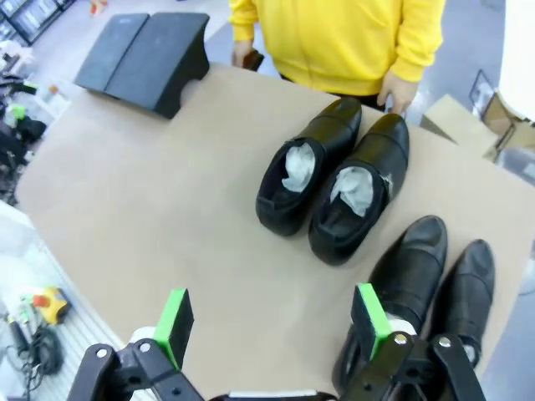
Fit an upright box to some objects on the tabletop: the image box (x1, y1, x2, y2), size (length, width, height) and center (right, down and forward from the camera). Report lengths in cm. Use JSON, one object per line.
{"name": "black leather shoe", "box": [308, 114, 410, 265], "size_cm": [26.5, 8.6, 9.8], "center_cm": [14.5, -3.1, 41.2]}

